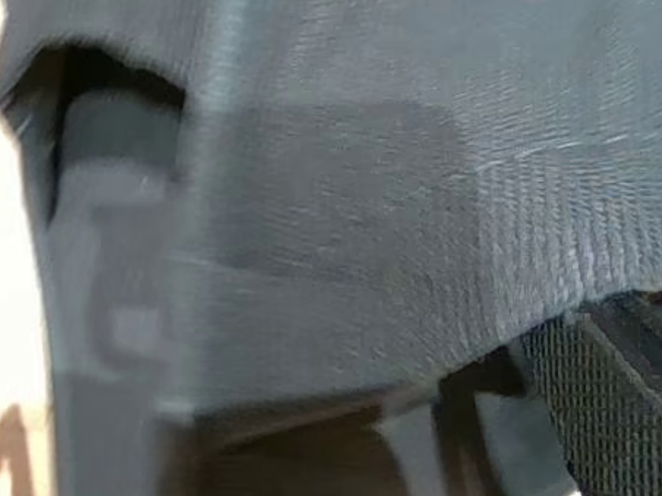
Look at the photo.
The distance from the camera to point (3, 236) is 25.3 cm.
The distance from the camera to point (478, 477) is 23.1 cm.
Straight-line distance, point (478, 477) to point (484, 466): 0.3 cm.
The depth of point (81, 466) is 21.7 cm.
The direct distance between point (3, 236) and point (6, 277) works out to 1.1 cm.
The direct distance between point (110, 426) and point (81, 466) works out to 1.4 cm.
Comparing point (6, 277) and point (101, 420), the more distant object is point (6, 277).
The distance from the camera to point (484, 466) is 23.0 cm.
